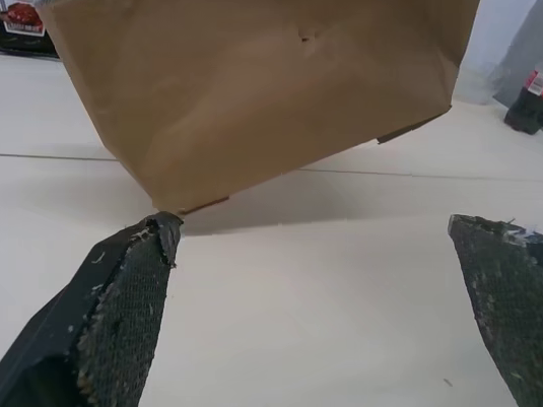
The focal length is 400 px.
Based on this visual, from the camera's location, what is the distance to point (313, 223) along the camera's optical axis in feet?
1.090

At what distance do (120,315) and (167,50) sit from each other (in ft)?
0.572

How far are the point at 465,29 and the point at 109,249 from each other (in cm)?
24.3

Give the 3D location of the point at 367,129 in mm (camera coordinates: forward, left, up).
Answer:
(261, -64, 49)

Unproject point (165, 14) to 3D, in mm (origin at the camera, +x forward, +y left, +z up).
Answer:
(201, 54, 96)

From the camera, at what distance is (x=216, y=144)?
241mm

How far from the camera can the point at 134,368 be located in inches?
2.99

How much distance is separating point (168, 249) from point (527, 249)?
0.253 ft

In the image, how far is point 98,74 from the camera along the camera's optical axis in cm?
21.0

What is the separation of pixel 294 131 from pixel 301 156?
2.0 centimetres

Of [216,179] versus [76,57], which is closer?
[76,57]

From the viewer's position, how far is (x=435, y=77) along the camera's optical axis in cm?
25.6

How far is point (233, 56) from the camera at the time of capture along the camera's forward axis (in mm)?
219

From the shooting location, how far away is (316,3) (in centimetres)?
21.2

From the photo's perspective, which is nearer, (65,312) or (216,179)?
(65,312)

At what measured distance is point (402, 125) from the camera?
26.6 centimetres

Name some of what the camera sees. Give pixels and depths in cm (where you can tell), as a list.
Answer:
- tabletop (262, 293)
- bag (272, 60): 22.3 cm

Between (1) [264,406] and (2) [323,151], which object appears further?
(2) [323,151]
